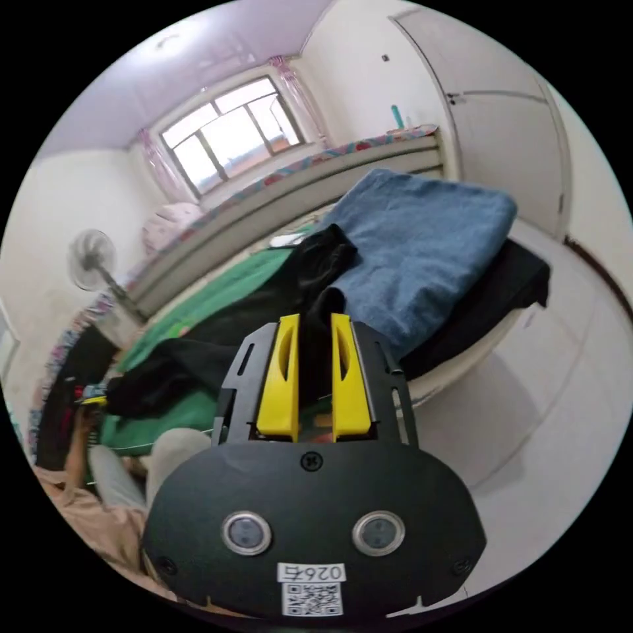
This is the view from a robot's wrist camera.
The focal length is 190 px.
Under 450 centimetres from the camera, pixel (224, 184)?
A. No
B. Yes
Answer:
B.
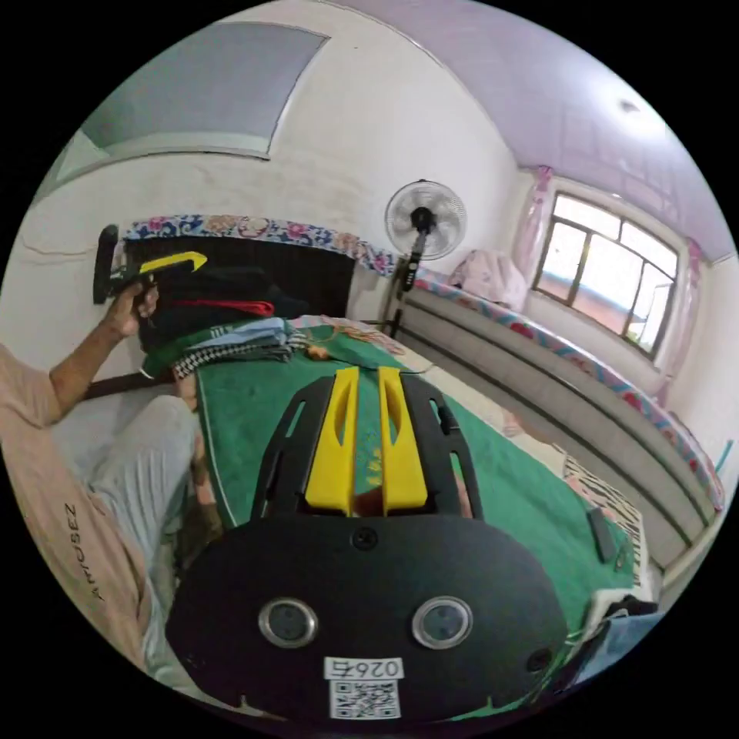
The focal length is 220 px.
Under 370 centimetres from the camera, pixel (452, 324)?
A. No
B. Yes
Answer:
B.
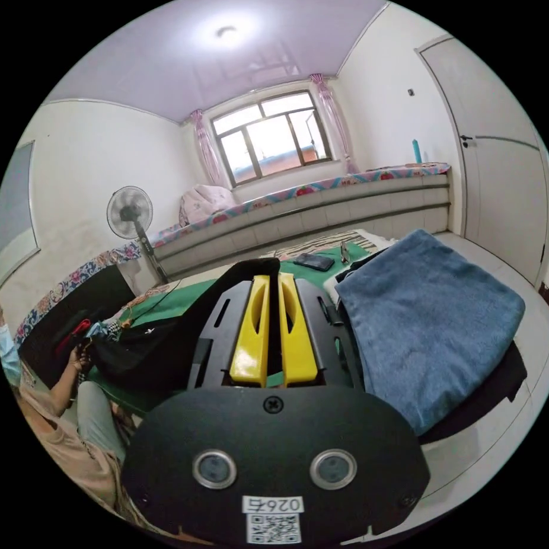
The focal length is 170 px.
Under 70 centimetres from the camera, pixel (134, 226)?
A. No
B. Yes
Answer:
A.
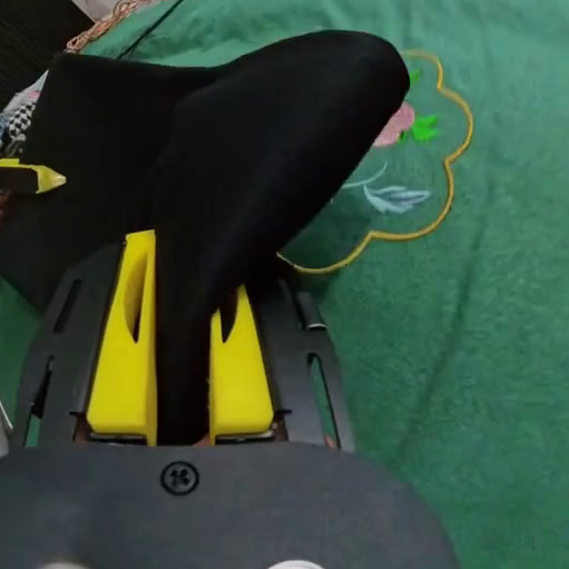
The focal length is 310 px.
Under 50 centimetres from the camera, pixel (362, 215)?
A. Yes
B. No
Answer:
A.
